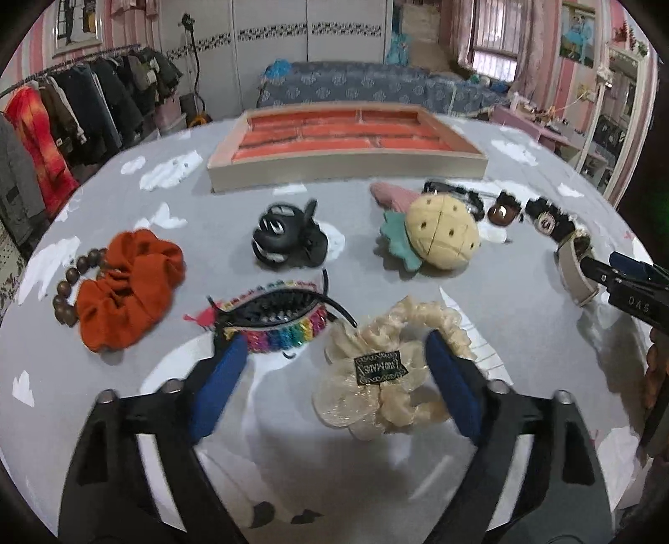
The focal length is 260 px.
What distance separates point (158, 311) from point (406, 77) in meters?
1.840

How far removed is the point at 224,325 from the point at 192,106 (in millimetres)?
3412

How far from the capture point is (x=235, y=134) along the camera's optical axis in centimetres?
33.8

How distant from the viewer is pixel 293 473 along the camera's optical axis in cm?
9.5

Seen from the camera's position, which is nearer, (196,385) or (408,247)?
(196,385)

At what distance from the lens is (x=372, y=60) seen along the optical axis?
8.603ft

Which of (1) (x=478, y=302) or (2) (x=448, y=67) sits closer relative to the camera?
(1) (x=478, y=302)

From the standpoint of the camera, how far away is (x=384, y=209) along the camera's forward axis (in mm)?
234

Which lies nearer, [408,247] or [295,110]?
[408,247]

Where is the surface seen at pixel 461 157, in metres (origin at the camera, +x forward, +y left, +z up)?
(0.257, -0.148, 0.127)

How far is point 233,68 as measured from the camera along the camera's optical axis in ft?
7.887

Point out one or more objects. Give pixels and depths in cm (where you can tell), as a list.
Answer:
- rainbow beaded band (280,337)
- brown wooden bead bracelet (67,285)
- grey cloud-print tablecloth (293,452): 10.3 cm
- rust-orange fabric scrunchie (130,289): 14.4 cm
- black banana hair clip (284,310): 14.3 cm
- black label (385,377): 11.5 cm

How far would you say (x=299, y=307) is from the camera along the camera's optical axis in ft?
0.473

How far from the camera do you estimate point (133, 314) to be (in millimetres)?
135

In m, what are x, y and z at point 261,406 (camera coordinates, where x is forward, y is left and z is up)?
(0.119, 0.039, -0.074)

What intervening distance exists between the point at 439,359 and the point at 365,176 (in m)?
0.222

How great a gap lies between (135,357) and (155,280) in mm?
57

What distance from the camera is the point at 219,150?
0.271 m
